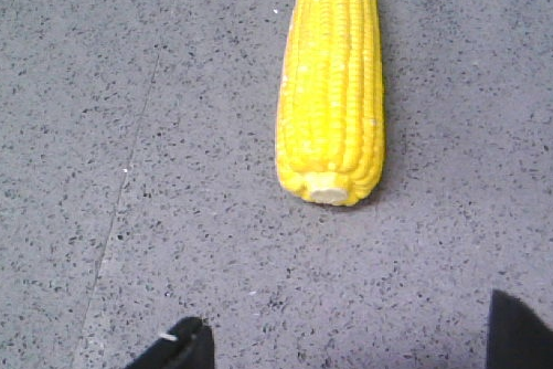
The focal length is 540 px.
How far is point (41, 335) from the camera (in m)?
0.241
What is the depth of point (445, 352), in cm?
23.6
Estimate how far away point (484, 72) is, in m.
0.311
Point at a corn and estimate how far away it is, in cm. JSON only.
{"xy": [330, 134], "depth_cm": 23.9}
